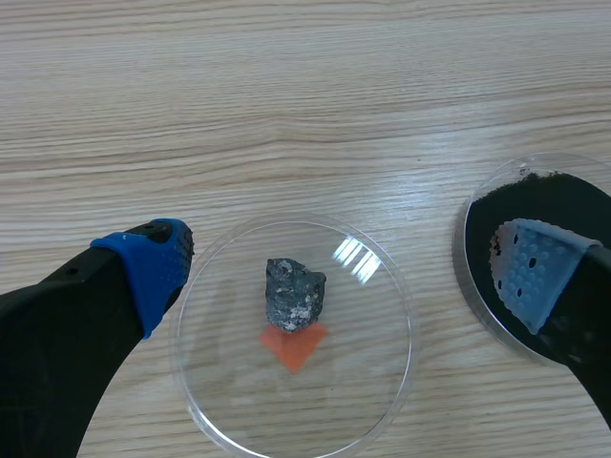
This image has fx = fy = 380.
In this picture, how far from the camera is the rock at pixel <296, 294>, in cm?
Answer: 13.6 cm
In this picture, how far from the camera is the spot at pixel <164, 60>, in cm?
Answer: 19.3 cm
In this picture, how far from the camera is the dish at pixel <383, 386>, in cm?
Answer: 14.8 cm
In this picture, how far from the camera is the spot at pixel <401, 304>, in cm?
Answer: 15.8 cm
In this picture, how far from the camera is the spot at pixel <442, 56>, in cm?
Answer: 20.0 cm
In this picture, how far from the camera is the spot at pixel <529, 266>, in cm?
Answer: 9.4 cm
